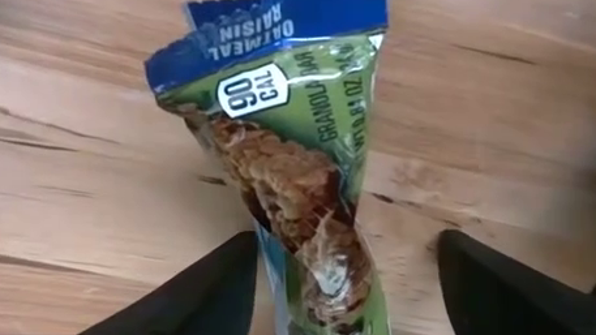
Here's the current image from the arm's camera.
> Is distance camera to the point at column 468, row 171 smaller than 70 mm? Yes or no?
no
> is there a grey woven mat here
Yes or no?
no
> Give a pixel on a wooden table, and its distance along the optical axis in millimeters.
column 39, row 134, 96 mm
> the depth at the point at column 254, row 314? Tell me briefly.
Depth: 123 mm.
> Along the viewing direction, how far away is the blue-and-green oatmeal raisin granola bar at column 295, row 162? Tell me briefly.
I'd say 75 mm.
